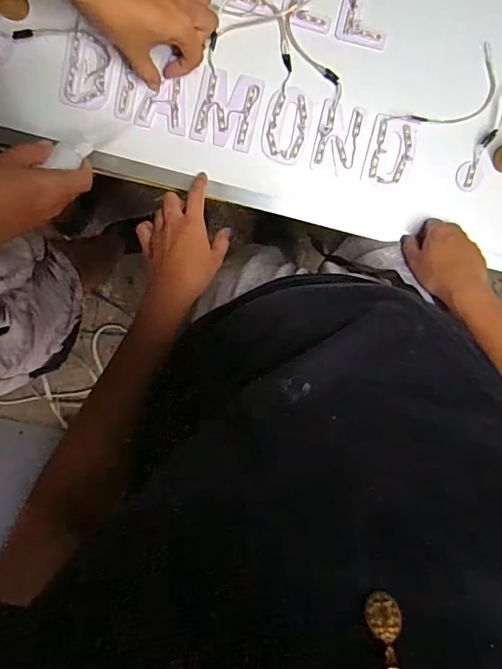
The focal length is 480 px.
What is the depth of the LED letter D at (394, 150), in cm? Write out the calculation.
Opposite edges: (399, 118), (384, 185)
Real size: about 8.0 cm
Apparent size = sqrt((399 - 384)^2 + (185 - 118)^2) = 69 px
Depth = focal length * real size / apparent size = 480 * 8.0 / 69 = 55.7 cm
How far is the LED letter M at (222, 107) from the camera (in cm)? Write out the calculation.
Opposite edges: (240, 75), (222, 147)
Real size: about 8.6 cm
Apparent size = sqrt((240 - 222)^2 + (147 - 75)^2) = 74 px
Depth = focal length * real size / apparent size = 480 * 8.6 / 74 = 55.8 cm
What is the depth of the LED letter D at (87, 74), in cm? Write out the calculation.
Opposite edges: (92, 31), (81, 108)
Real size: about 8.7 cm
Apparent size = sqrt((92 - 81)^2 + (108 - 31)^2) = 78 px
Depth = focal length * real size / apparent size = 480 * 8.7 / 78 = 53.5 cm
